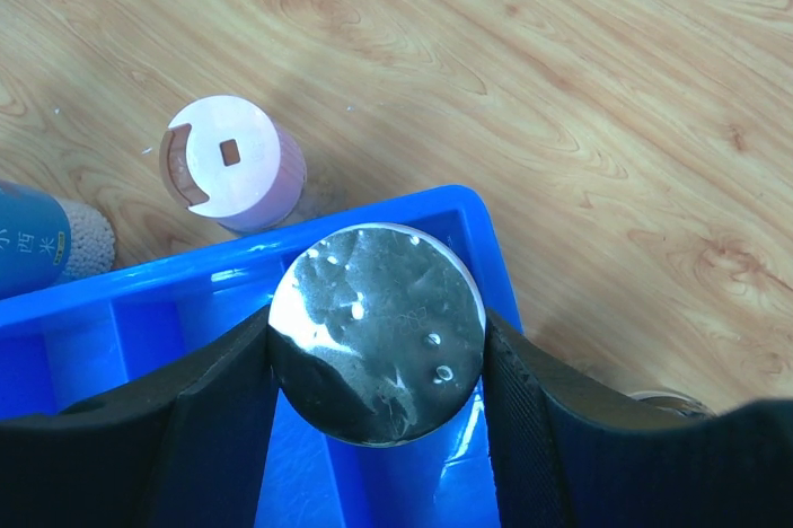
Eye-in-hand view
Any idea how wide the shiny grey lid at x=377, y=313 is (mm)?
53 millimeters.
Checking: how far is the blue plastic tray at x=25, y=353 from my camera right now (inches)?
10.3 inches.
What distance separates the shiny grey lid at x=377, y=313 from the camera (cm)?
11.9 centimeters.
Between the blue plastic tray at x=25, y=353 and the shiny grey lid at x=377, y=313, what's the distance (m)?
0.248 meters.
